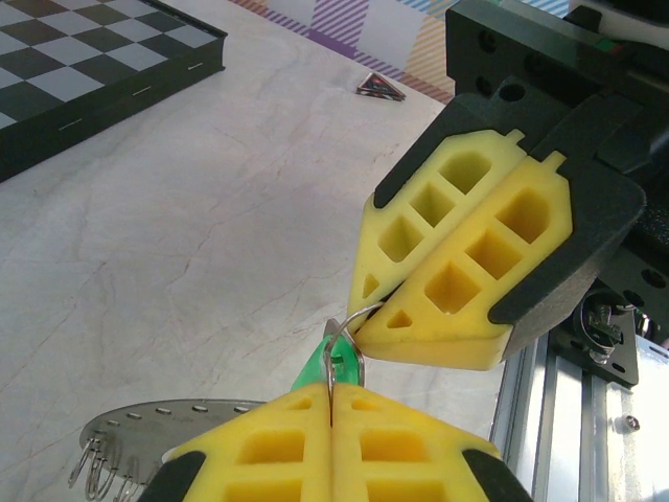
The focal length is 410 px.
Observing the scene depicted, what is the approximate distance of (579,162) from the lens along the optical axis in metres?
0.088

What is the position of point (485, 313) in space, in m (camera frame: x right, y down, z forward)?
(0.035, 0.013, 0.091)

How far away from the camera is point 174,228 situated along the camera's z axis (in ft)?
1.029

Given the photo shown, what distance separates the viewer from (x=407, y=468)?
60 millimetres

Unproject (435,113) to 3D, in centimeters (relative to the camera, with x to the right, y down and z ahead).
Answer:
(14.5, -18.9, 55.7)

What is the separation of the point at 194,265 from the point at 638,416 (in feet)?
1.139

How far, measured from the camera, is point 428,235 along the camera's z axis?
10.2 cm

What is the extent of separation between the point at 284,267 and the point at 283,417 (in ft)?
0.798

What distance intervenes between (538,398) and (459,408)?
0.222ft

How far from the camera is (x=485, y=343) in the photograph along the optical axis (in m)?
0.091

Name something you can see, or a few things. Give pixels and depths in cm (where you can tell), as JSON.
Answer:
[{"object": "key", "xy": [313, 368]}, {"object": "table", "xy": [209, 229], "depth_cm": 32.2}]

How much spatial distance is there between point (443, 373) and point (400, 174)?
21.7 cm

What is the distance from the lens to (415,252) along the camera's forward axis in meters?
0.102

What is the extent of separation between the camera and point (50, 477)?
0.640 feet

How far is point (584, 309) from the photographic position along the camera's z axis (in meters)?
0.345

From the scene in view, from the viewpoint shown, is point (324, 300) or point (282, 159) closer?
point (324, 300)

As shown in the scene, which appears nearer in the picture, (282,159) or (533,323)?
(533,323)

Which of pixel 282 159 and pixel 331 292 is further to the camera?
pixel 282 159
